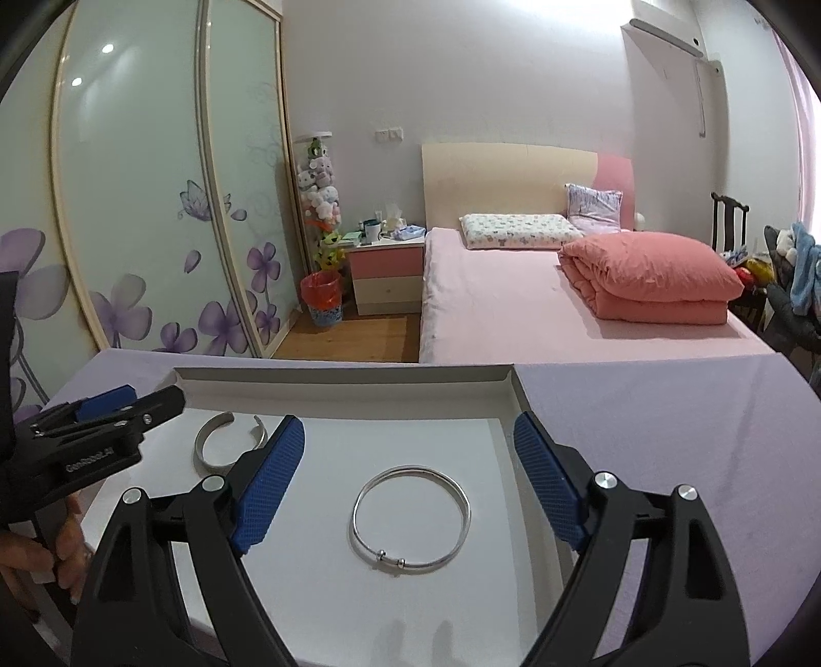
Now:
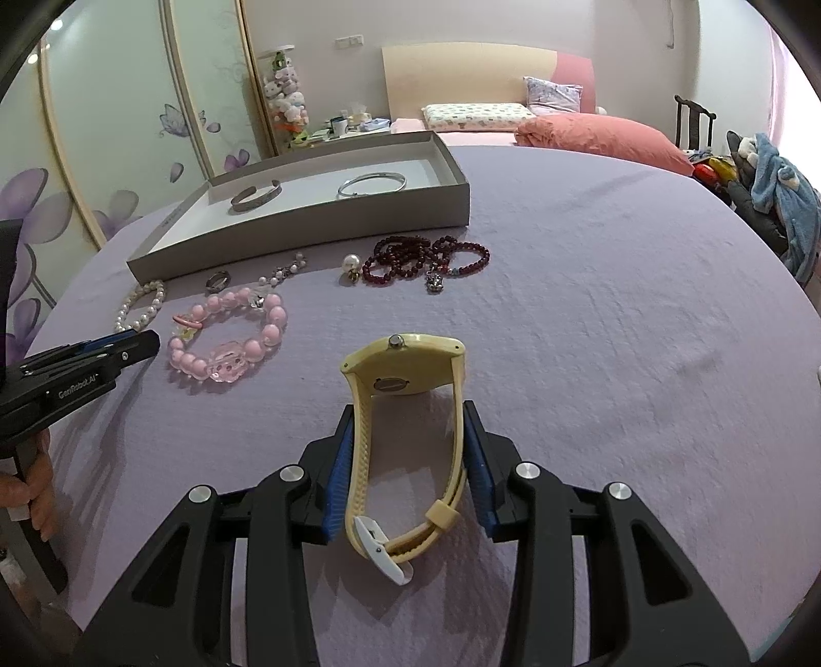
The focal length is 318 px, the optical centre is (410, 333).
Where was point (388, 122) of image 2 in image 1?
[423, 231]
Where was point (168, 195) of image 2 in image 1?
[179, 287]
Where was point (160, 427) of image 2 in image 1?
out of view
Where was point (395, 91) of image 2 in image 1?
[433, 194]
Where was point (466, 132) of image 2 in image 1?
[507, 249]
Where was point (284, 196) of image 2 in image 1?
hidden
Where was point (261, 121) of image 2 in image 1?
[292, 213]
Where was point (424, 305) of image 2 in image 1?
out of view
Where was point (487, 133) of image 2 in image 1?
[528, 251]
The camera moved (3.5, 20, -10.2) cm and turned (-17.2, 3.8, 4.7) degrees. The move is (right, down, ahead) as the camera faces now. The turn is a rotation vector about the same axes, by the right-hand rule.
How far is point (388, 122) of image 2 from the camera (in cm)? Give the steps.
In image 1: (423, 231)
Lens distortion: too large to triangulate
Depth ≈ 169.4 cm
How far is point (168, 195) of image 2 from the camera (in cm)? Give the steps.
In image 1: (179, 287)
Lens distortion: too large to triangulate
Depth ≈ 95.5 cm
